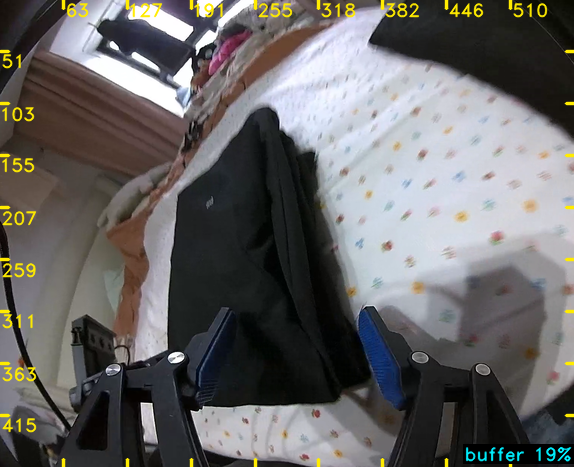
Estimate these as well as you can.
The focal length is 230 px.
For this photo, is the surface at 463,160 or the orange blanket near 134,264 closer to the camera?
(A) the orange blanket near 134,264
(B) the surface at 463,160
B
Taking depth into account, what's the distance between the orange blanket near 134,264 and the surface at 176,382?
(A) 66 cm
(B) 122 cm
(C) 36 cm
B
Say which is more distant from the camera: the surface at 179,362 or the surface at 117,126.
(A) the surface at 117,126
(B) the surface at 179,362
A
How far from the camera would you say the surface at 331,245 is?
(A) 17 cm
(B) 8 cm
A
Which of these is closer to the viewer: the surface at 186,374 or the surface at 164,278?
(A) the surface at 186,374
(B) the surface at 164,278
A
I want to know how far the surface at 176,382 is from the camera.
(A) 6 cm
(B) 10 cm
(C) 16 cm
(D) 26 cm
A
